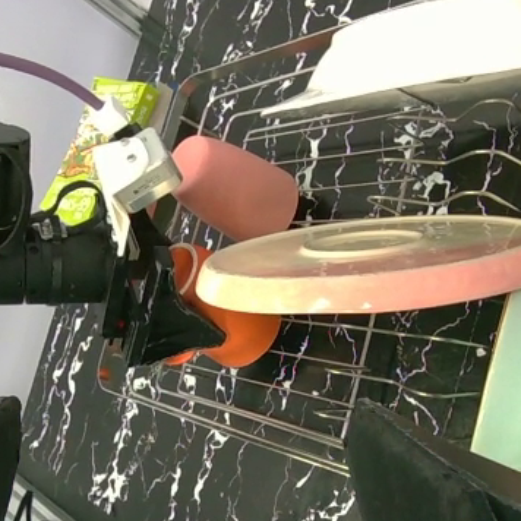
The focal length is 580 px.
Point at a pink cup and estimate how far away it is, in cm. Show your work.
Position in the image: (239, 192)
Endpoints: (211, 226), (251, 152)
Size in the image = sqrt((251 - 211)**2 + (226 - 152)**2) = 84 px
True size ~ 7.0 cm
Depth = focal length * true size / size in the image = 580 * 7.0 / 84 = 48.3 cm
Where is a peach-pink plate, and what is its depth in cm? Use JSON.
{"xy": [401, 264], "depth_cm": 27.1}
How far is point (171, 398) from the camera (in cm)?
61.8
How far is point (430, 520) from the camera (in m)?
0.096
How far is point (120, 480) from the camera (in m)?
0.647
